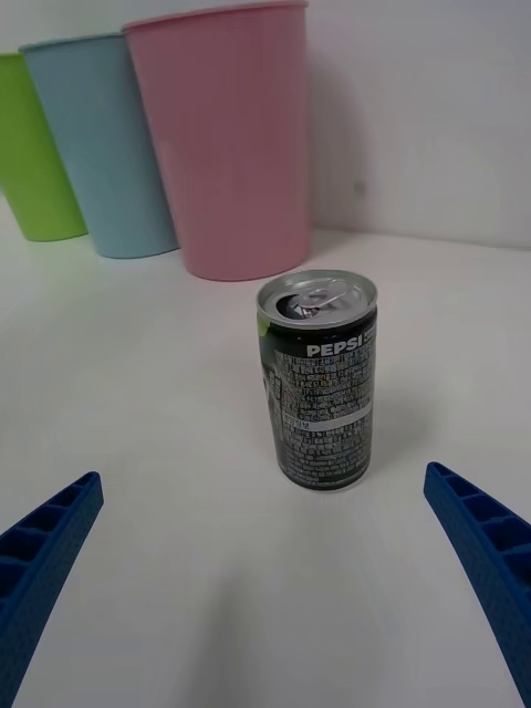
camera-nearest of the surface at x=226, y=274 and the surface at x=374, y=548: The surface at x=374, y=548
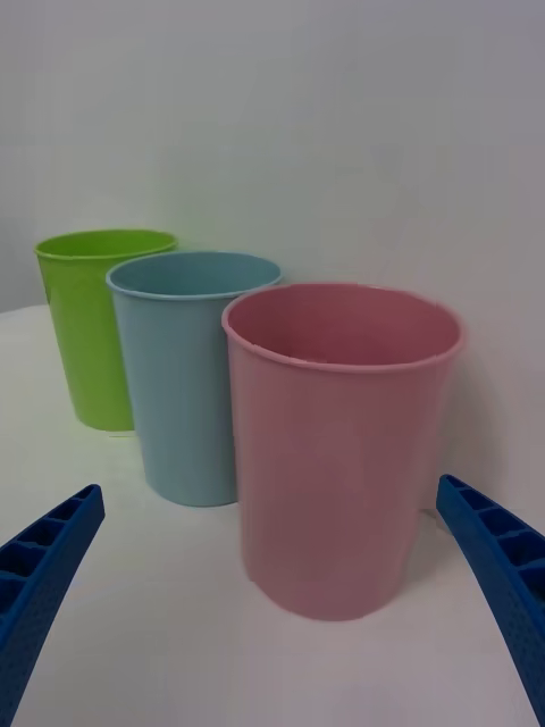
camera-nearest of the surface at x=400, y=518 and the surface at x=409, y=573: The surface at x=400, y=518
